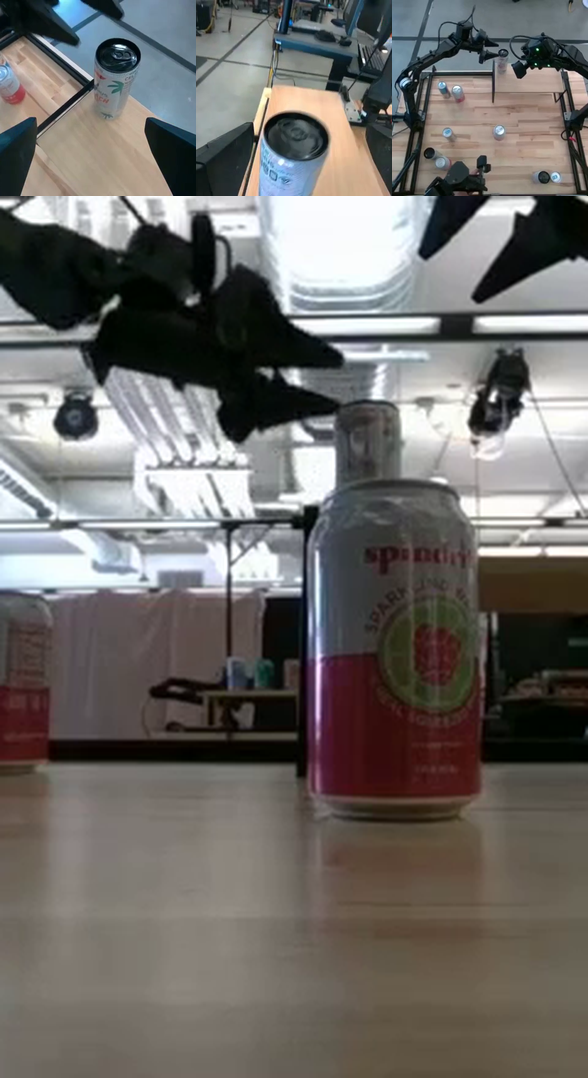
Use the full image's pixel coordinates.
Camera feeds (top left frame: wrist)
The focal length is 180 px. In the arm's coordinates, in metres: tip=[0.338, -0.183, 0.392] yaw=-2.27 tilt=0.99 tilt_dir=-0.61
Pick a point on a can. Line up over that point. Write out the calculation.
Can: at (116, 77)
Where the gripper would land: (104, 188)
Gap right in the picture ≈ 0.027 m
Gap up in the picture ≈ 0.096 m
Picture right, in the arm's axes = (cos(yaw), sin(yaw)) = (cos(-2.27), sin(-2.27)) = (-0.644, -0.765)
Picture up, in the arm's axes = (-sin(yaw), cos(yaw)) = (0.765, -0.644)
Move = gap right * picture right + gap up * picture up = 0.027 * (-0.644, -0.765) + 0.096 * (0.765, -0.644) = (0.056, -0.082) m
Goal = tip + move = (0.338, -0.183) + (0.056, -0.082) = (0.394, -0.265) m
Length of the move = sqrt(0.056^2 + (-0.082)^2) = 0.099 m
Lined up already (within 0.02 m)? 0.099 >= 0.02, so no
